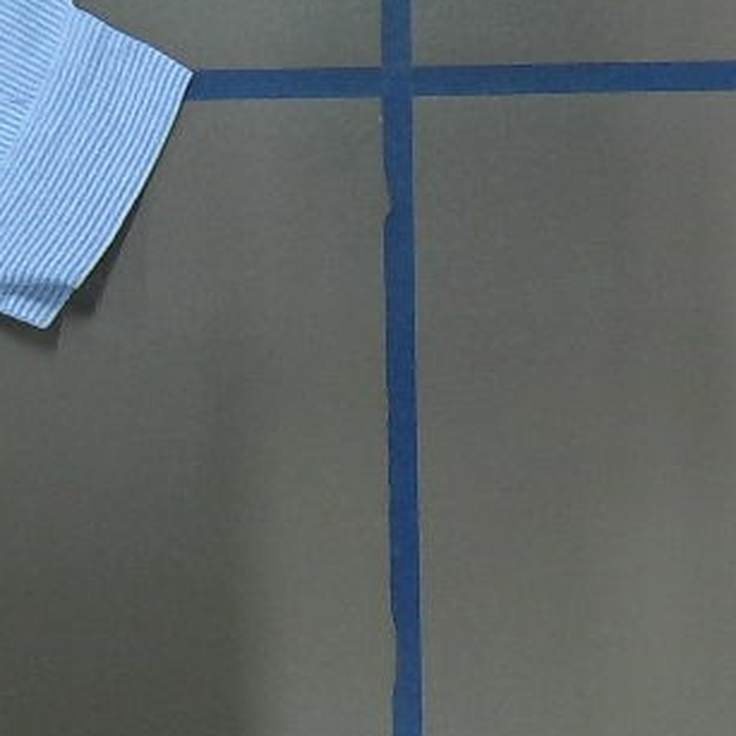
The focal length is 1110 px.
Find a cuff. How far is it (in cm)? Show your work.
Location: (56, 204)
Edges: (12, 154), (126, 216)
Size in the image = sqrt((126 - 12)^2 + (216 - 154)^2) = 130 px
Real size ≈ 4.4 cm
Distance = focal length * real size / size in the image = 1110 * 4.4 / 130 = 37.6 cm
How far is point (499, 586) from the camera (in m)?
0.37
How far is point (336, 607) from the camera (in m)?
0.37
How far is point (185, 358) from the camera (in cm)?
37.0
